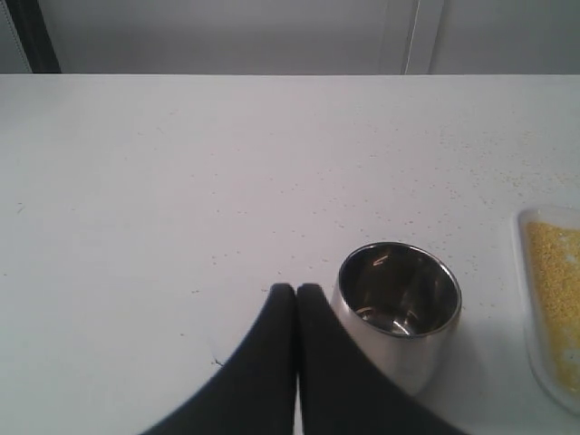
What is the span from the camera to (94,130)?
517 millimetres

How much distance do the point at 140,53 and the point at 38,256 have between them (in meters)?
0.700

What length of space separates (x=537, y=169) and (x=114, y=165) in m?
0.437

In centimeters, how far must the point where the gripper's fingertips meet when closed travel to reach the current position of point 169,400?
18.3

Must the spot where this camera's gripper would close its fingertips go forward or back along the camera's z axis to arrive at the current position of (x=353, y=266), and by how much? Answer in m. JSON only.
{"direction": "forward", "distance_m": 0.149}

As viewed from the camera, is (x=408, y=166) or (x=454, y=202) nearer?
(x=454, y=202)

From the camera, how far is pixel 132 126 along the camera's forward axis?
0.526 meters

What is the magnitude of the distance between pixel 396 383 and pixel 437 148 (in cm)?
31.7

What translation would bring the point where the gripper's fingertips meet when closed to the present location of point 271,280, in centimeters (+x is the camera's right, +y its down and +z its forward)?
(-1.4, 3.1, 21.9)

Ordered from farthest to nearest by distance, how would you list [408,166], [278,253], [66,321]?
[408,166] → [278,253] → [66,321]

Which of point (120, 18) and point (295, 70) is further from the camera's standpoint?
point (295, 70)

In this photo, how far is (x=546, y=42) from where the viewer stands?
0.975 m

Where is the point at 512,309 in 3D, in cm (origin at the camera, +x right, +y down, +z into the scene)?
(16.0, 8.0, 32.2)

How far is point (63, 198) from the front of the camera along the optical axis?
0.416 m

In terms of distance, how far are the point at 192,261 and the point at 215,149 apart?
0.564 ft

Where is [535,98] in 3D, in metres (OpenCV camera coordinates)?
(0.331, -0.133, 0.605)

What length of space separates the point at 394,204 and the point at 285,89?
0.277 m

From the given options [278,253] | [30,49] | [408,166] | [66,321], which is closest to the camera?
[66,321]

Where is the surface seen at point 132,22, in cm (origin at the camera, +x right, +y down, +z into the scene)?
(-31.4, -35.4, 90.8)

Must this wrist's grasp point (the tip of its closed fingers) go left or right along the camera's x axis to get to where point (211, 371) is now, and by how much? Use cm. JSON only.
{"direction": "left", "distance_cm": 4.9}

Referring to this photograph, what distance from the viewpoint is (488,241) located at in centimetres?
37.8

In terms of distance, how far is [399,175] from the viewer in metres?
0.454

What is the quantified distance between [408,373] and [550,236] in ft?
0.711

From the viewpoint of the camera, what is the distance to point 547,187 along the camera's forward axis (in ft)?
1.446

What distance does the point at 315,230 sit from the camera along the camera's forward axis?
1.261 ft

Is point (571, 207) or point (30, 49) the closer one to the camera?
point (571, 207)

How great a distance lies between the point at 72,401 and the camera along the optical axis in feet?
0.864
